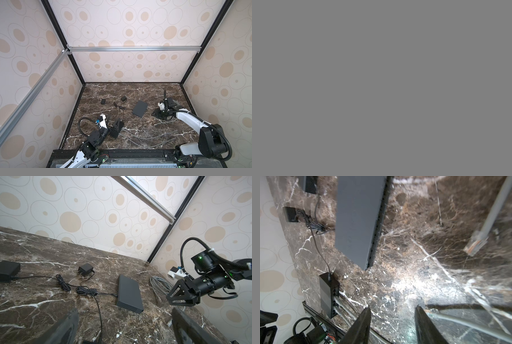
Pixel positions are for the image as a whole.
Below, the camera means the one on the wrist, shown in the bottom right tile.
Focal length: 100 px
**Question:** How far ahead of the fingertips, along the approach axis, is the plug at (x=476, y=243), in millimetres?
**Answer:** Roughly 28 millimetres.

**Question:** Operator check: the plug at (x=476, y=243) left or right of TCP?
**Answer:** Right.

